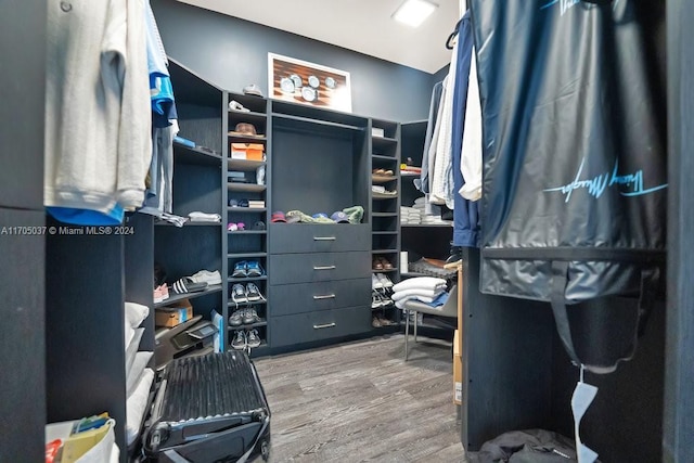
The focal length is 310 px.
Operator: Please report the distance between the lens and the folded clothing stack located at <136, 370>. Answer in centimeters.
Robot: 143.8
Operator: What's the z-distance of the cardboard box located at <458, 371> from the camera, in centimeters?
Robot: 156.2
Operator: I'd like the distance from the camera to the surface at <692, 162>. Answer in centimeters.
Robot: 65.2
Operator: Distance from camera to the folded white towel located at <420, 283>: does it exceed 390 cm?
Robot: no
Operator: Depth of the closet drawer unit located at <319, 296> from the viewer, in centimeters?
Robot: 238.1
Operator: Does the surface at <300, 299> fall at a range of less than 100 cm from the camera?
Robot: no
